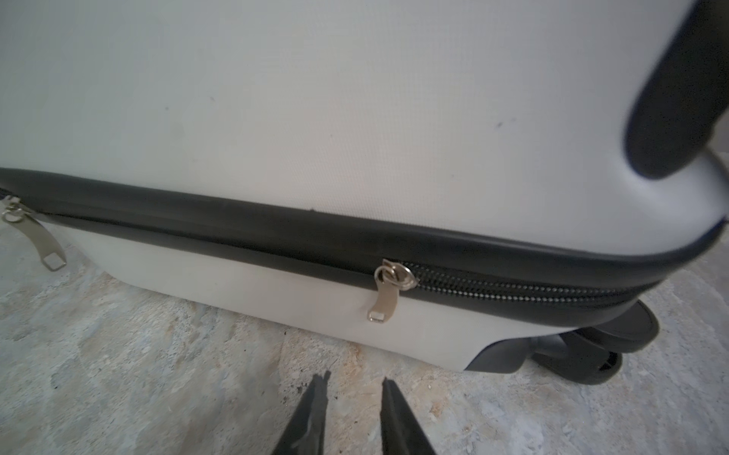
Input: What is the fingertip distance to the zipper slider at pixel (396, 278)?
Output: 42 millimetres
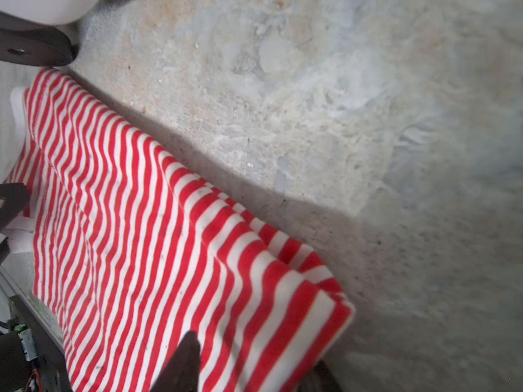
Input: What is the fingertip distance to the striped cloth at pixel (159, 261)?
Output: 62 millimetres
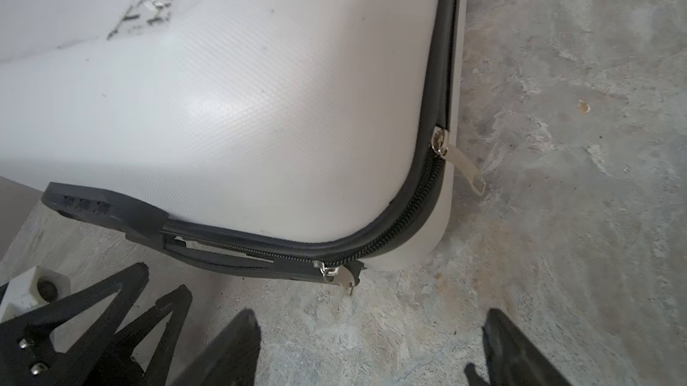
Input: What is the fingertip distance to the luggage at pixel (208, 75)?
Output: 81 millimetres
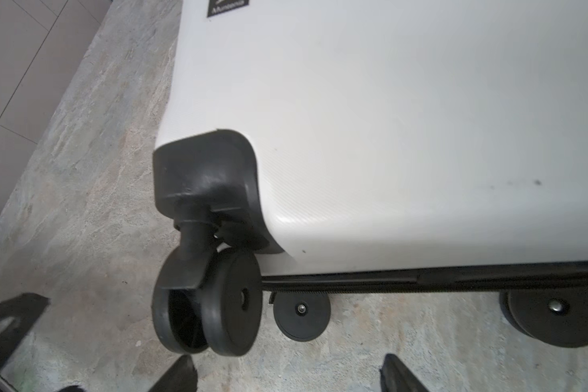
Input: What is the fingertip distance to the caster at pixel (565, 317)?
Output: 251 millimetres
